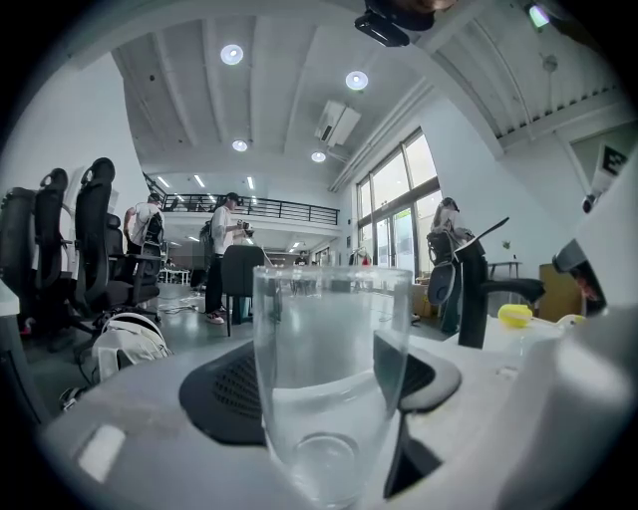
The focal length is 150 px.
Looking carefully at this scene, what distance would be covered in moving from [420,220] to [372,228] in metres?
1.801

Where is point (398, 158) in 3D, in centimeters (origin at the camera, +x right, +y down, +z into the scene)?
(214.6, -296.7, 361.9)

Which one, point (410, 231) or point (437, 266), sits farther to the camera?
point (410, 231)

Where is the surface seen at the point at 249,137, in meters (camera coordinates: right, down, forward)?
(-3.002, -4.959, 4.690)

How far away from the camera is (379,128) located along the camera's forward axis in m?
3.243

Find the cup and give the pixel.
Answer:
[329,387]

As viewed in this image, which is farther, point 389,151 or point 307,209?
point 307,209

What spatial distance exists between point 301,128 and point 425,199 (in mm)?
4731

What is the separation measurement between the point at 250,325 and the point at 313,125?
6033 millimetres

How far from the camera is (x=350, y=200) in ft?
18.611

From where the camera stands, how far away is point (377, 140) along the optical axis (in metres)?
3.633

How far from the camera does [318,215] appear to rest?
20.553 feet

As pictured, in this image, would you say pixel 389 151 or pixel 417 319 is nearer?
pixel 417 319

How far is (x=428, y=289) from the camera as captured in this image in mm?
1452

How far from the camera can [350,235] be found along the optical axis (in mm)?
5593

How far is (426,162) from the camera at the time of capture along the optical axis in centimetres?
277.9

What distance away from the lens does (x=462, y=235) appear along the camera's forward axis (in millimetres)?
1230

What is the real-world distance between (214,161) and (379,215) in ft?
22.585
